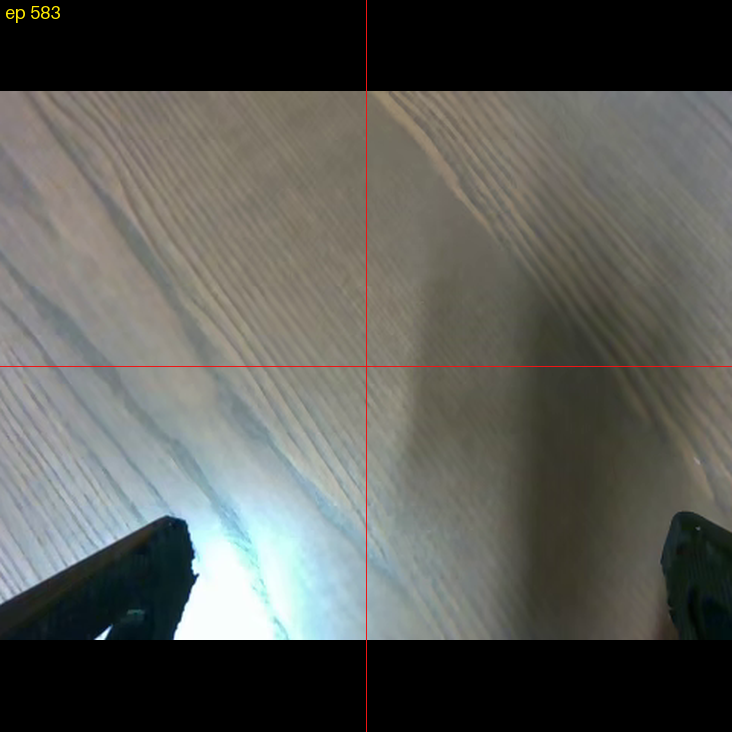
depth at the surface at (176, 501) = 28.8 cm
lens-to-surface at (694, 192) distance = 33.8 cm
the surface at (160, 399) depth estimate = 30.0 cm
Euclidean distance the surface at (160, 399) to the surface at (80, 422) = 4.5 cm
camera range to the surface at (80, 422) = 29.7 cm
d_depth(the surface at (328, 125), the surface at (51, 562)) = 6.3 cm
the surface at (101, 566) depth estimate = 7.7 cm
